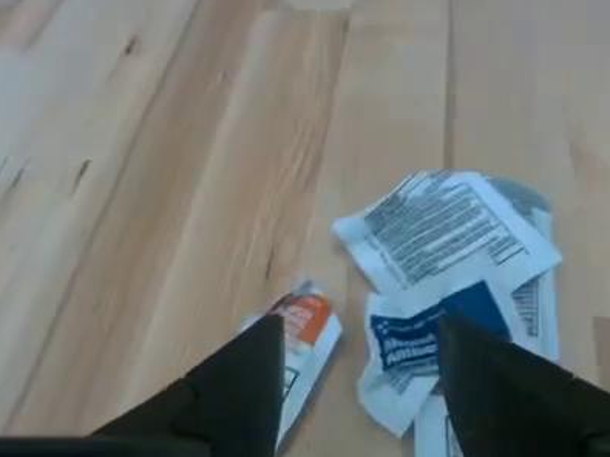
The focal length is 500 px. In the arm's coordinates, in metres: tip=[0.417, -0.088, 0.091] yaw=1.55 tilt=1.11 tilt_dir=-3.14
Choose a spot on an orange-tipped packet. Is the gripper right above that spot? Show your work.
Orange-tipped packet: at (301, 341)
Where the gripper would land: (364, 410)
Gap right in the image ≈ -0.016 m
Gap up in the image ≈ 0.020 m
Image right, in the arm's axes = (cos(yaw), sin(yaw)) = (cos(1.55), sin(1.55)) = (0.021, 1.000)
Image up, in the arm's axes = (-sin(yaw), cos(yaw)) = (-1.000, 0.021)
Move = gap right × image right + gap up × image up = -0.016 × (0.021, 1.000) + 0.020 × (-1.000, 0.021) = (-0.020, -0.016) m
Target = tip + move = (0.417, -0.088) + (-0.020, -0.016) = (0.397, -0.104) m
Distance to move = √((-0.020)² + (-0.016)²) = 0.026 m
Lined up (within 0.02 m)? 0.026 ≥ 0.02, so no
